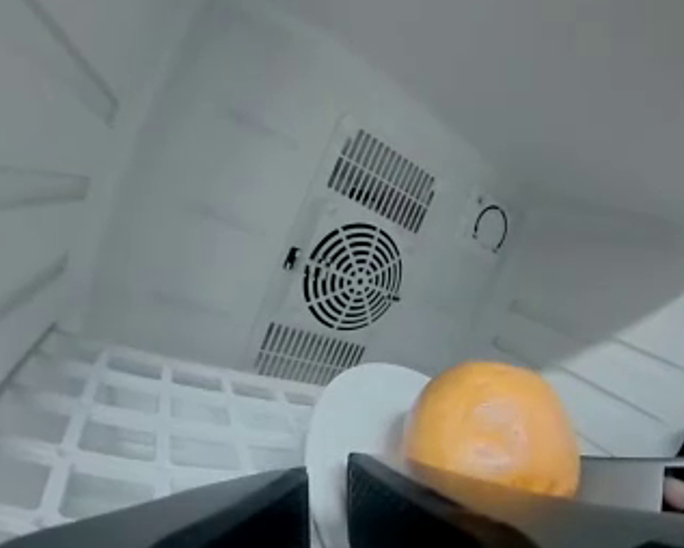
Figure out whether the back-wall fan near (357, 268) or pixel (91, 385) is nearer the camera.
pixel (91, 385)
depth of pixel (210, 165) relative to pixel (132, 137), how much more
2.9 centimeters
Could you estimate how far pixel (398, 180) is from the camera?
23.9 centimeters
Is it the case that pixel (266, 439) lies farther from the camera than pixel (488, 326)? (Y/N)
N
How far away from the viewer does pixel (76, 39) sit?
6.9 centimeters
